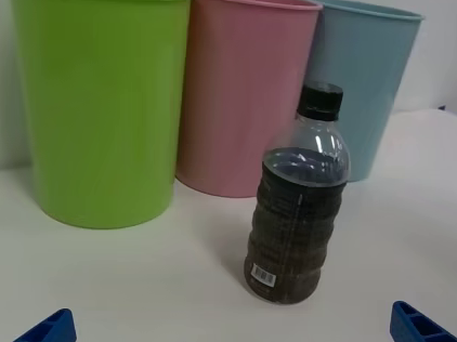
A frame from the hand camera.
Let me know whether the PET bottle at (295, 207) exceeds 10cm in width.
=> no
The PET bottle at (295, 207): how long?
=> 18.5cm, roughly.
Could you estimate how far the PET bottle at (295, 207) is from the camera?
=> Somewhere near 32.2cm.
